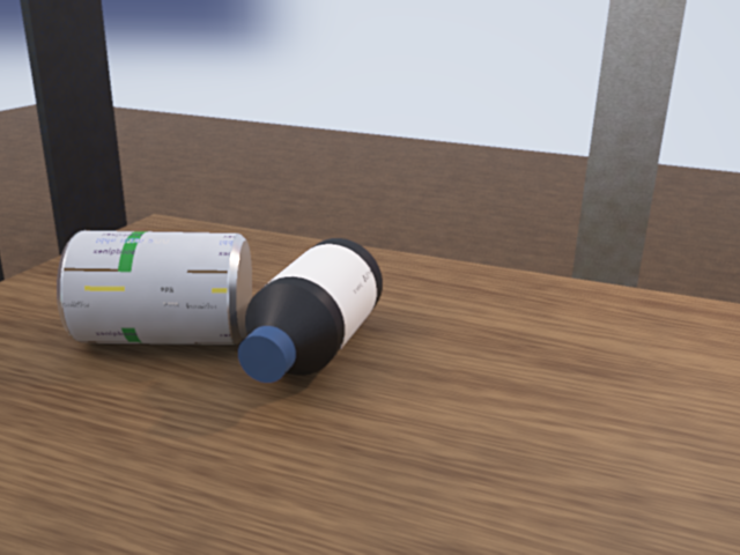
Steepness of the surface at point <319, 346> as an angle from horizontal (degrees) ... 87
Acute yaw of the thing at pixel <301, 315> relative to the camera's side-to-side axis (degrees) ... 71
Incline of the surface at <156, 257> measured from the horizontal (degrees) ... 35
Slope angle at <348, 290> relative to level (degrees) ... 56
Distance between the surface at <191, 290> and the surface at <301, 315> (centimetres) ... 8
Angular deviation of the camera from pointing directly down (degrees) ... 67
